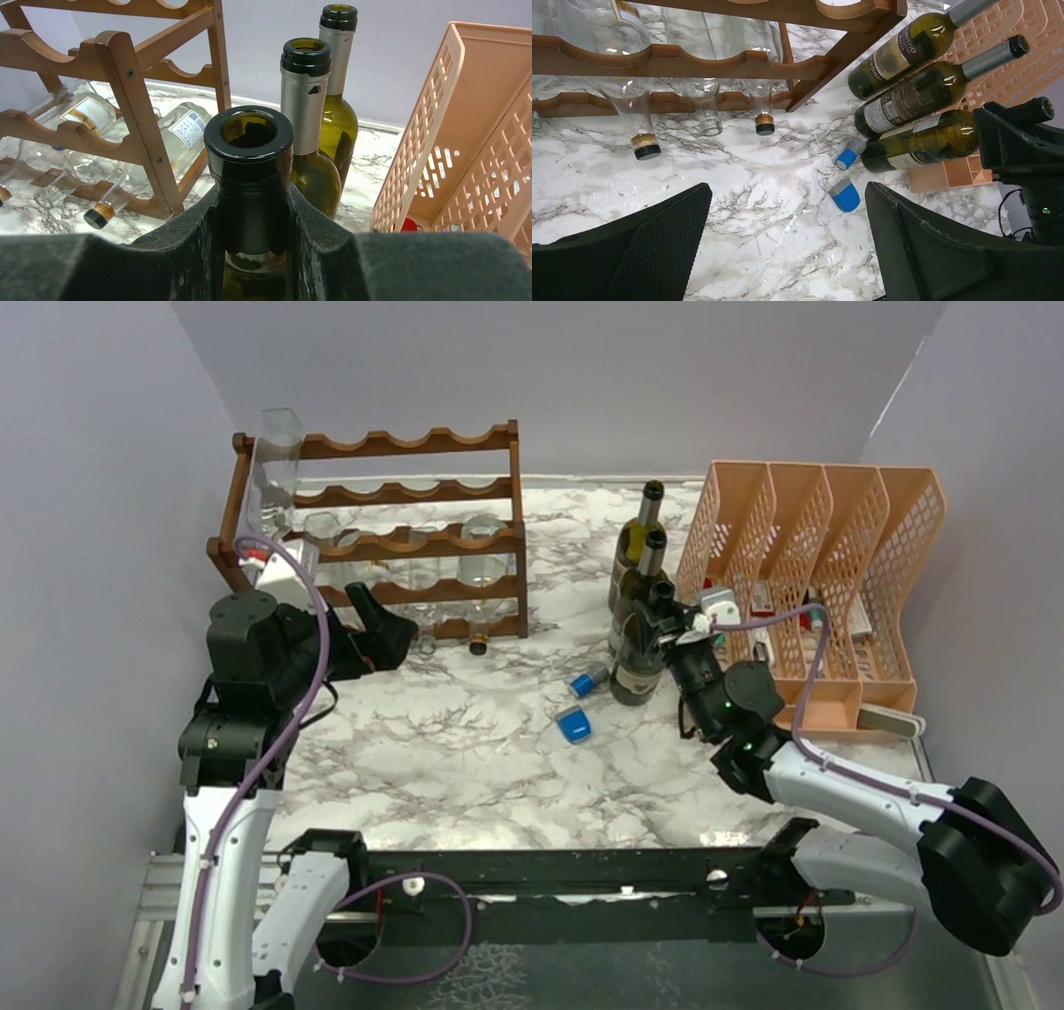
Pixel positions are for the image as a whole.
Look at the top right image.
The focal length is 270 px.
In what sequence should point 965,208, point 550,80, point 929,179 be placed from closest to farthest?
1. point 550,80
2. point 929,179
3. point 965,208

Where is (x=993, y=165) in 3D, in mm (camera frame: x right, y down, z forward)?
(251, 15, 350)

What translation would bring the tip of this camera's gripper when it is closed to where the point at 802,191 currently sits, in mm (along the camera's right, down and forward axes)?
(11, 47, 322)

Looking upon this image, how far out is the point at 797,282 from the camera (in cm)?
42.8

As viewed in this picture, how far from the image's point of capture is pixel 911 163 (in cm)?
45.8

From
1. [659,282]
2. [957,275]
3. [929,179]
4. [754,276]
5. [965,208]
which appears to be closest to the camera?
[957,275]

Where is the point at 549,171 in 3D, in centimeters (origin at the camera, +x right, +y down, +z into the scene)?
(-30.1, 2.1, 32.2)

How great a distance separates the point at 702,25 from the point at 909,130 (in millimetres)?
392

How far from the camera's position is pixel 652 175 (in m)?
0.370

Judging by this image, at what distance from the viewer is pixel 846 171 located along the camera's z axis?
0.525 meters

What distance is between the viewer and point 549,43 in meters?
0.224

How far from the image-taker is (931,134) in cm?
41.1

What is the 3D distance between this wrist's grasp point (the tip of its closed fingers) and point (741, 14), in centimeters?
16.2

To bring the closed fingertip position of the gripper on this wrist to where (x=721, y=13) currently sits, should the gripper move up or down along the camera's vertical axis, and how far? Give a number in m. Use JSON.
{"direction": "up", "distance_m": 0.134}

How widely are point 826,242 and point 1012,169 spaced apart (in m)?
0.290

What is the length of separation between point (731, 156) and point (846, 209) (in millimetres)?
219

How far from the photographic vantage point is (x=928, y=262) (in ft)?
0.268

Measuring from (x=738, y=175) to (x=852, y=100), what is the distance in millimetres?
295

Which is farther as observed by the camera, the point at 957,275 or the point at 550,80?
the point at 550,80

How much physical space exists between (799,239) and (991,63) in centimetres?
37.3

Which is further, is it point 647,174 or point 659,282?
point 647,174

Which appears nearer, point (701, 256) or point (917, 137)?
point (701, 256)

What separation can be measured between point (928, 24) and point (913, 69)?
2.91 inches

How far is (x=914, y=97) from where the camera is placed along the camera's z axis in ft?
1.418

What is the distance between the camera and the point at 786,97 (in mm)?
457

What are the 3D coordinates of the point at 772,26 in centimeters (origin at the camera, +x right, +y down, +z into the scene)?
(-4.7, -21.0, 44.6)

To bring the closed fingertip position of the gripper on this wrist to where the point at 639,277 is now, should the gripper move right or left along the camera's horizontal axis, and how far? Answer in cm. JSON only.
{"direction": "left", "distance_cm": 4.1}
